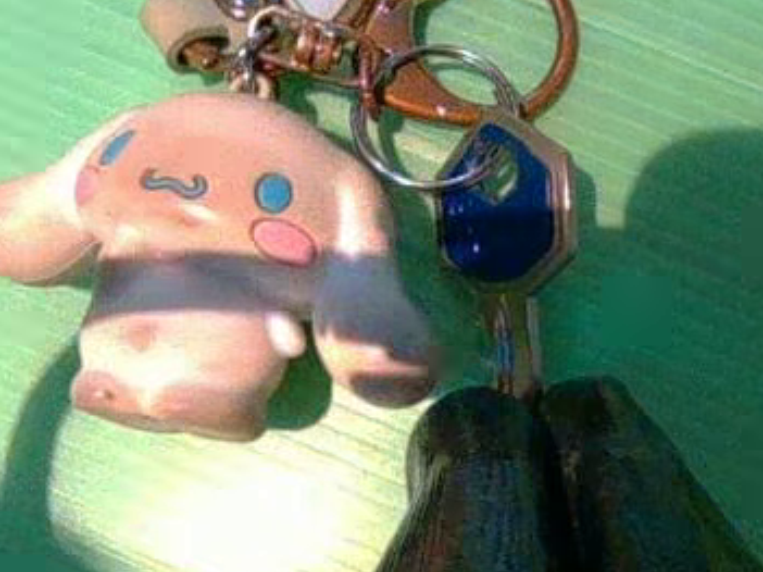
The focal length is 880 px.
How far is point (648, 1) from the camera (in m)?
0.12
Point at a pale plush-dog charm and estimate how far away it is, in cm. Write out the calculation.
Location: (203, 262)
Opposite edges: (137, 110), (245, 441)
Size in the image = √((245 − 137)² + (441 − 110)²) = 348 px
Real size ≈ 4.1 cm
Distance = focal length × real size / size in the image = 880 × 4.1 / 348 = 10.4 cm
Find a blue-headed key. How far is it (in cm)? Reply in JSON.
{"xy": [503, 216], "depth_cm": 10.3}
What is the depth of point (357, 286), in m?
0.10
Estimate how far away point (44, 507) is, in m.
0.12
